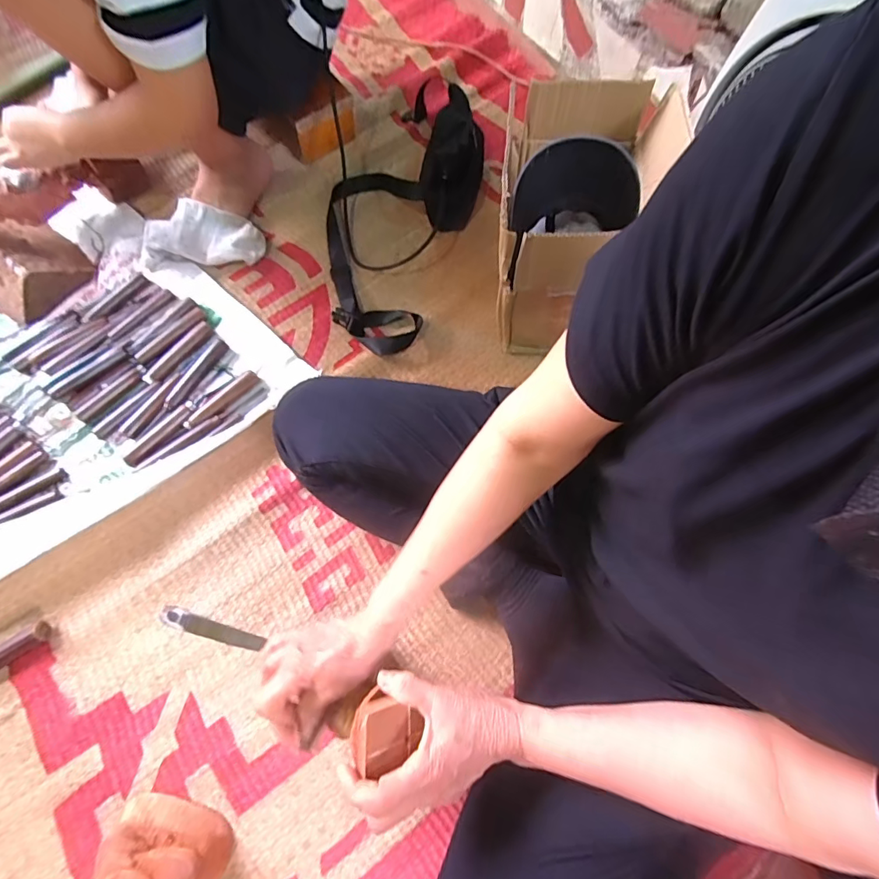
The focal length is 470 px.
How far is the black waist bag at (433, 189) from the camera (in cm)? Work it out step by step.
Endpoints: (455, 83), (380, 356)
Physical size ≈ 42.9 cm
Size in pixels = √((455 - 380)² + (356 - 83)²) = 283 px
Distance from the camera = focal length · physical size / size in pixels = 470 · 42.9 / 283 = 71.2 cm
